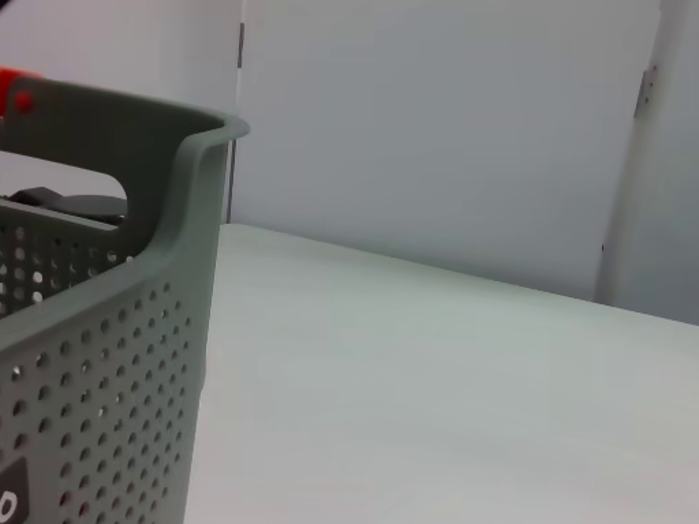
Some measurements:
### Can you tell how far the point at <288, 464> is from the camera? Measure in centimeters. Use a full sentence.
The point at <288, 464> has a depth from the camera of 46.1 cm.

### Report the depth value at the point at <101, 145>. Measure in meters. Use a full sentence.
The depth of the point at <101, 145> is 0.383 m.

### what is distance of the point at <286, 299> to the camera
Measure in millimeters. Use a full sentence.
The point at <286, 299> is at a depth of 712 mm.

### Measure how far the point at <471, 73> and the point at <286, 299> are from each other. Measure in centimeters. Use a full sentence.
Between the point at <471, 73> and the point at <286, 299>, the distance is 29.7 cm.

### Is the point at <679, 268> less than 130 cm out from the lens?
Yep.

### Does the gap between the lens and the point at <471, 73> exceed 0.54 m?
Yep.

